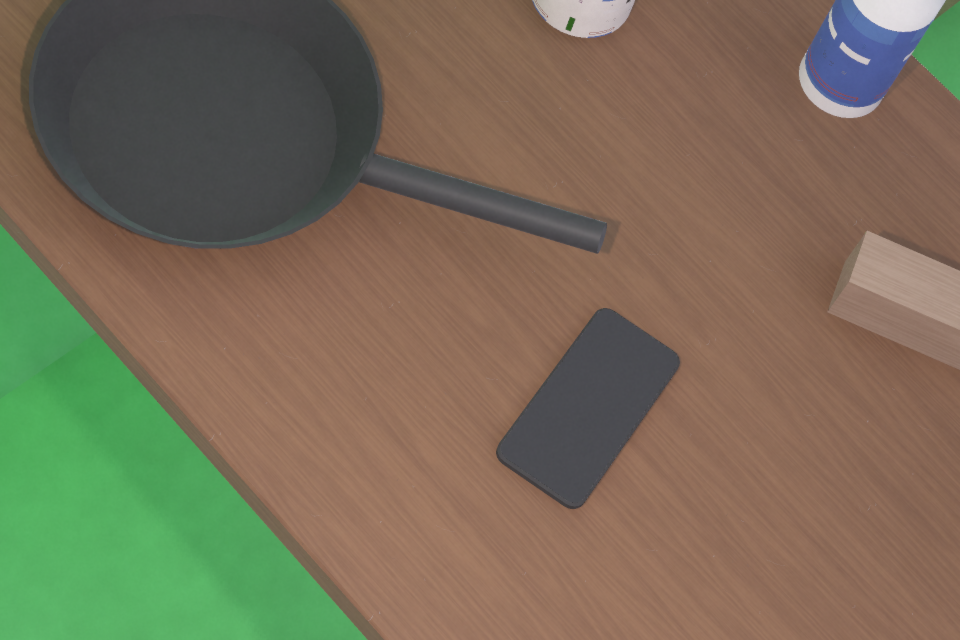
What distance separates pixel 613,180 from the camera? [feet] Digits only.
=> 5.1
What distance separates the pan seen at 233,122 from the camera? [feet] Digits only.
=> 5.0
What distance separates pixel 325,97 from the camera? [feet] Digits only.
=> 5.0
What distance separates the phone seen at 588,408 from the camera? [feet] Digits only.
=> 4.8
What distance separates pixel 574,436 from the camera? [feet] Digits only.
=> 4.7
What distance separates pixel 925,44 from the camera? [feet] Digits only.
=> 9.3
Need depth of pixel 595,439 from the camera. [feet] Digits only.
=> 4.7
